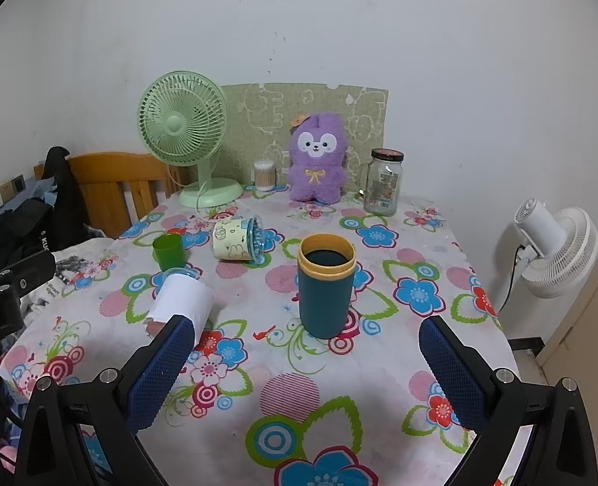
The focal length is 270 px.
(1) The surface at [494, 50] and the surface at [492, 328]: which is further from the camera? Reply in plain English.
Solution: The surface at [494, 50] is the farther one.
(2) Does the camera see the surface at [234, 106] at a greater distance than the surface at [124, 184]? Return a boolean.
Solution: false
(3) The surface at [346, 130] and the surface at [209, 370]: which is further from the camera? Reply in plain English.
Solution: Farther: the surface at [346, 130]
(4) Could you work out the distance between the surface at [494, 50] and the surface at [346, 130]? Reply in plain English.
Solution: Just about 507 mm.
